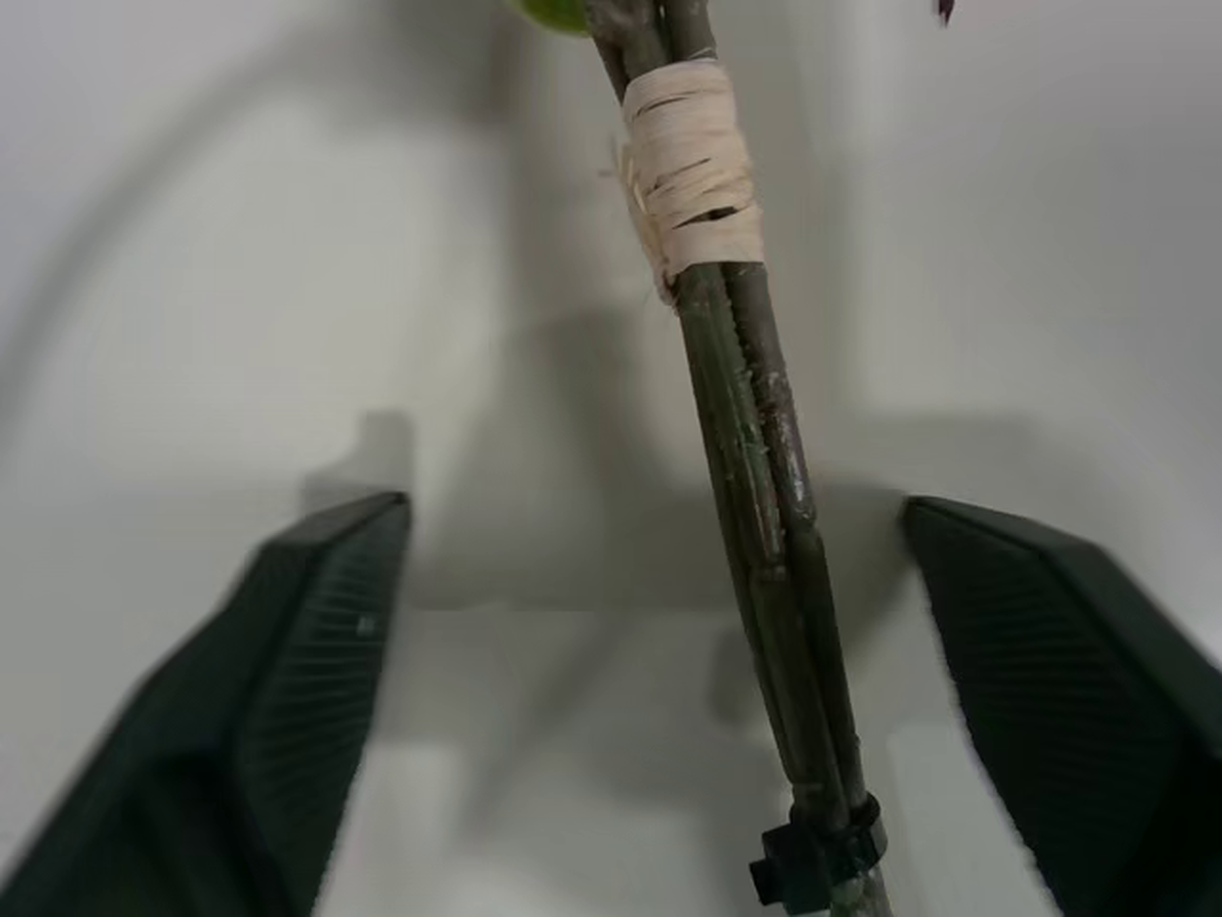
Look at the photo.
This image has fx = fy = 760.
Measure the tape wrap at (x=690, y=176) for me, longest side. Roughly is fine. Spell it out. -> two centimetres
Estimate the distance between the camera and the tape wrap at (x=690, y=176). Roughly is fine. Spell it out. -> eight centimetres
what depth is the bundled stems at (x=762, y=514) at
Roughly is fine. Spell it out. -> eight centimetres
